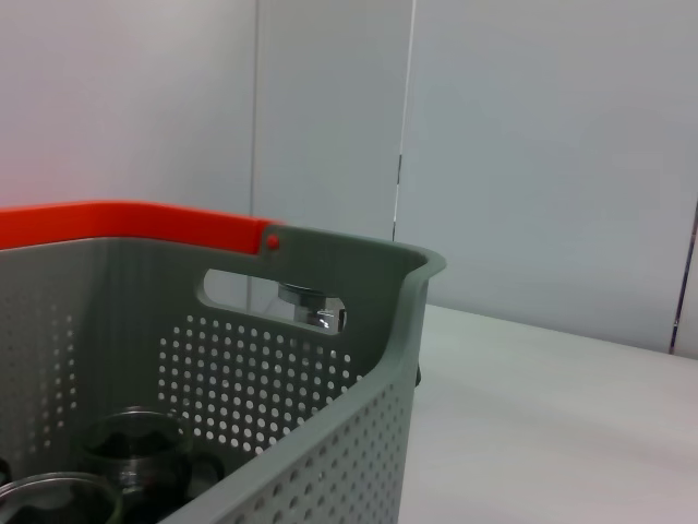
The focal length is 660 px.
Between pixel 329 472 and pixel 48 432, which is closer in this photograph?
pixel 329 472

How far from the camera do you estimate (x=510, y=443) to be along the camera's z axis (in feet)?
1.827

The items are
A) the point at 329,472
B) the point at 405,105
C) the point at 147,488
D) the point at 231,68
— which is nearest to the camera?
the point at 329,472

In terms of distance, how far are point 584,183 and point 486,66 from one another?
196mm

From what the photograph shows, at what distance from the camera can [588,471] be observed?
523 mm

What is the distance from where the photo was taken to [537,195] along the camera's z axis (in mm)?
868

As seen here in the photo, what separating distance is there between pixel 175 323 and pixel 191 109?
18.5 centimetres

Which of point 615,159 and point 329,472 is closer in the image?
point 329,472

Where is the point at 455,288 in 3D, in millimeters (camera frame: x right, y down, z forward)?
(161, 32, 939)

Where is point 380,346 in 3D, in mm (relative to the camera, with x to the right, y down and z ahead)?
(23, 47, 390)

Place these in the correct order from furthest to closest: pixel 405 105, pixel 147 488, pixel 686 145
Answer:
pixel 405 105, pixel 686 145, pixel 147 488

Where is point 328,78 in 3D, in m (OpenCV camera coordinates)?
(-0.014, -0.202, 0.718)

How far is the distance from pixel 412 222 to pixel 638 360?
0.344 m

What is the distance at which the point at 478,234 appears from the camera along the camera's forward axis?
2.990 feet

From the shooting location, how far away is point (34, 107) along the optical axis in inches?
16.47

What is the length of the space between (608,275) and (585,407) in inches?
10.25

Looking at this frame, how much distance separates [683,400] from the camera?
26.67 inches

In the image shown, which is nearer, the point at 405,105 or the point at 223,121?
the point at 223,121

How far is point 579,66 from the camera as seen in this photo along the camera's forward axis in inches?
32.22

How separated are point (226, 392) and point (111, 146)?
19.2 cm

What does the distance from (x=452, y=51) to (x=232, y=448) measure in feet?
2.069

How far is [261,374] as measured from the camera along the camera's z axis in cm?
43.4

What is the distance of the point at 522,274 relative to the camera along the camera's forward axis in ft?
2.932
